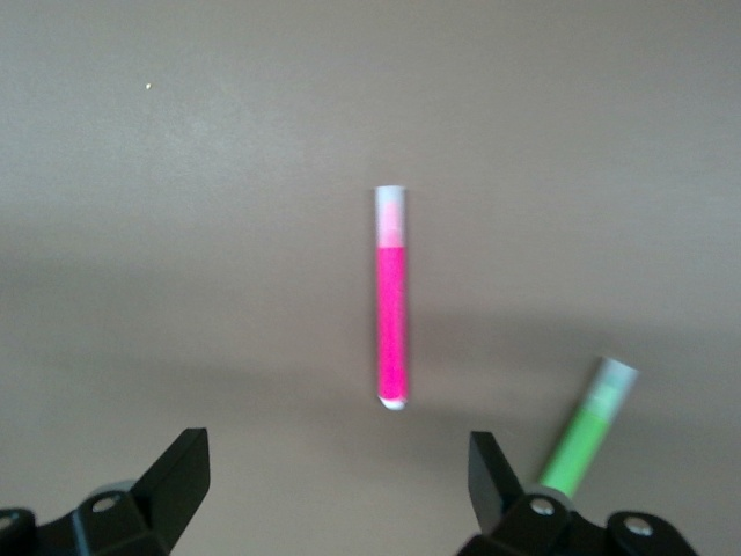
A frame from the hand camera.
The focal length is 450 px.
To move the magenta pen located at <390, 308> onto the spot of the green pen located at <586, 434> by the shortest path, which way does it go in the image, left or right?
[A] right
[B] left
[A]
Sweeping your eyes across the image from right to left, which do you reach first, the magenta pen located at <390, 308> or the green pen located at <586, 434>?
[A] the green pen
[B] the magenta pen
[A]
